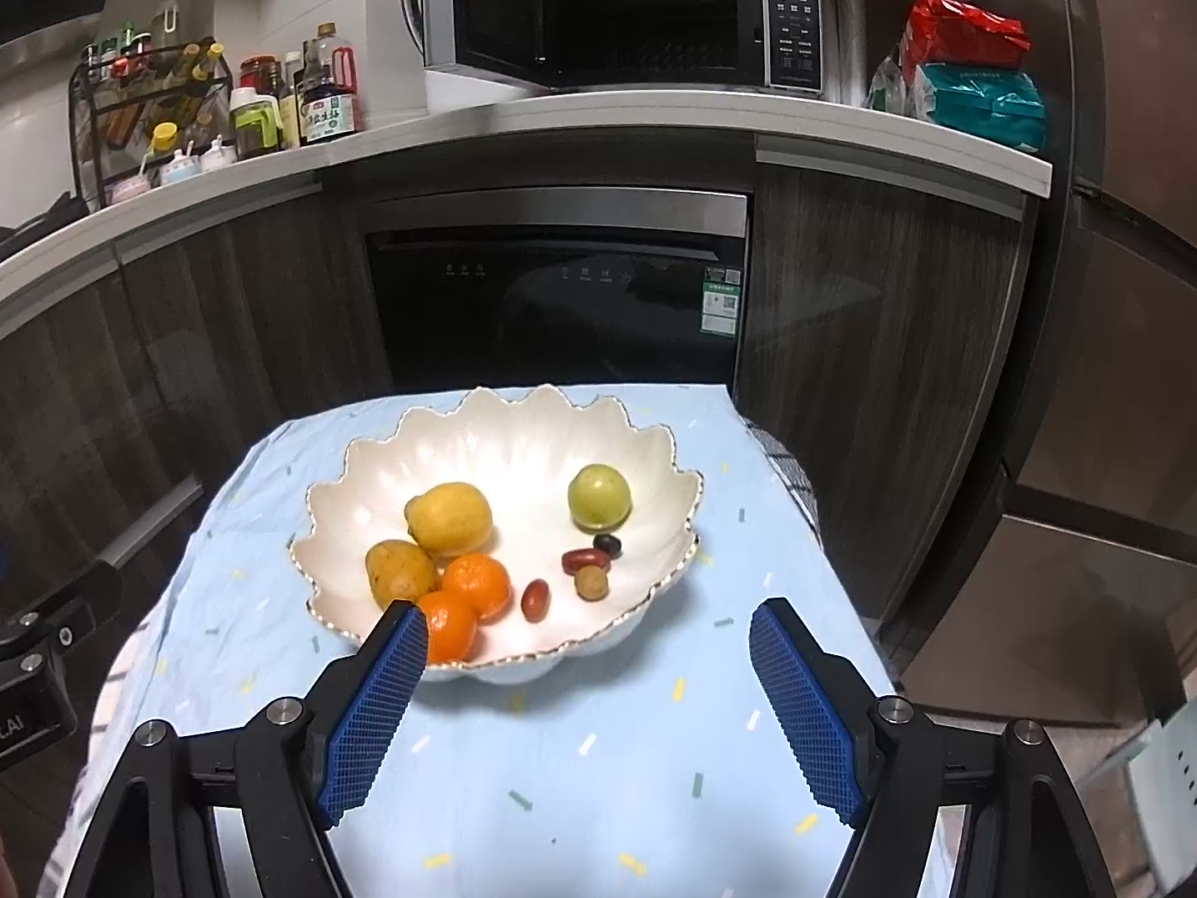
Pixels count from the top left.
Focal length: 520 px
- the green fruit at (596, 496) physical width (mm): 47
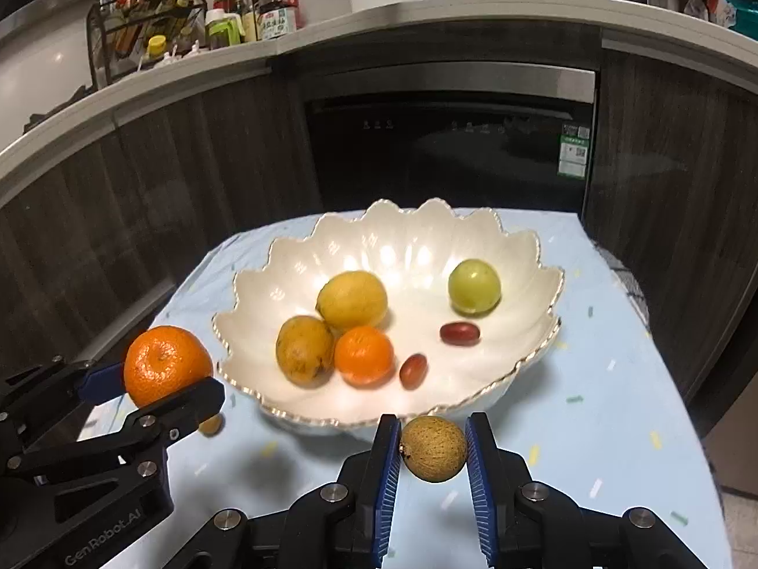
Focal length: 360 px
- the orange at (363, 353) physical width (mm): 43
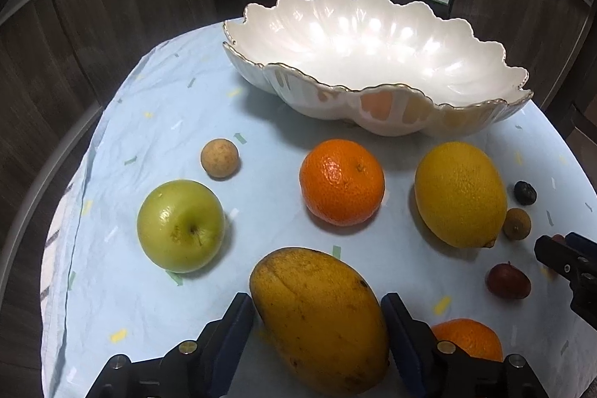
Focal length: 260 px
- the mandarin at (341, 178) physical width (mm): 44
